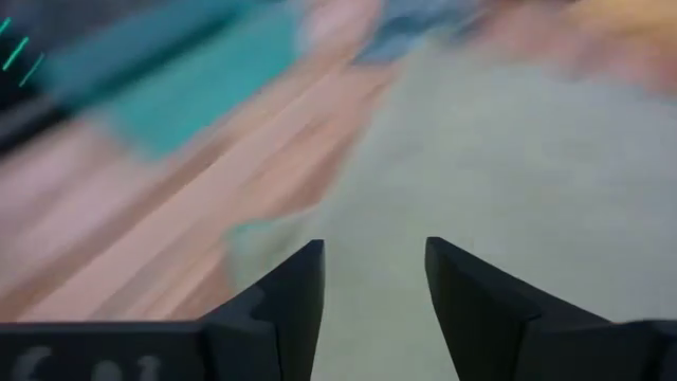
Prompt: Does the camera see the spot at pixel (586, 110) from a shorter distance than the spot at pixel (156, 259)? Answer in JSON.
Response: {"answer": false}

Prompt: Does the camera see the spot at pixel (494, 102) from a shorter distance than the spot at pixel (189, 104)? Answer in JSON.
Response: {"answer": true}

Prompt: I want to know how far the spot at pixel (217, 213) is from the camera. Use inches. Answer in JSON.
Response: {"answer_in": 11.7}

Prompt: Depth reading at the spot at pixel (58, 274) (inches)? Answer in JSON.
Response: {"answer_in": 10.9}

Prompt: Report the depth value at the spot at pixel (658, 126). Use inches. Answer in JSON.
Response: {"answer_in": 11.8}

